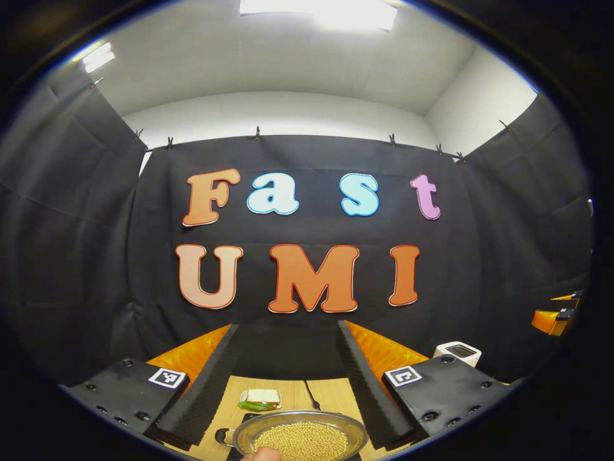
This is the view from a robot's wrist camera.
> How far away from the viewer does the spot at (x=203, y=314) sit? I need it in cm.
71.8 cm.
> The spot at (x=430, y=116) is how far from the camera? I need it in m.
1.956 m.
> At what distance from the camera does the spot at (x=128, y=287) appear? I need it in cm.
62.6 cm.
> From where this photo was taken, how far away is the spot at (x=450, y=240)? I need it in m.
0.874 m.
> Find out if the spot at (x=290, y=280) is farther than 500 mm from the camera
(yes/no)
Yes.
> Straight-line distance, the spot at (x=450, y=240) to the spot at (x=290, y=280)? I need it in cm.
83.9 cm.
